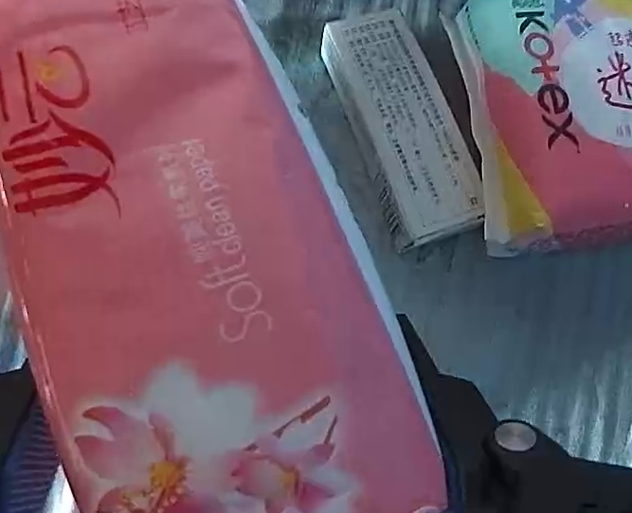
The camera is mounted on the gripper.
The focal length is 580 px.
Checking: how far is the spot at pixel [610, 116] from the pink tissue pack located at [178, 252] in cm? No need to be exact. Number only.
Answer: 12
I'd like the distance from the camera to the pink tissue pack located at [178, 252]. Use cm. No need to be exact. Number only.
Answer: 8
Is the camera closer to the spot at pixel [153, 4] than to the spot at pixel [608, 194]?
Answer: yes
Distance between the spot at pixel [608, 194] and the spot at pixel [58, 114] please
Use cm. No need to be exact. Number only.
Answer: 13
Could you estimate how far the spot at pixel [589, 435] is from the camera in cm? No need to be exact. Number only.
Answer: 16
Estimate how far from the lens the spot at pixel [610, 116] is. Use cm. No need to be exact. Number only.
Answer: 14
